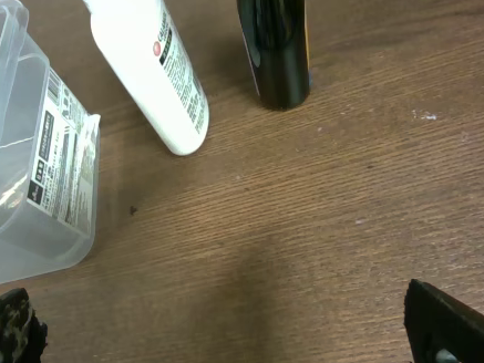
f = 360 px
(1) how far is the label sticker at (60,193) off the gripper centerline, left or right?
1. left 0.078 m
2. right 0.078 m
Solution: 1
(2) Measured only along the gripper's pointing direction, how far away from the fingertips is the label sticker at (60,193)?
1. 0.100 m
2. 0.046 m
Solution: 1
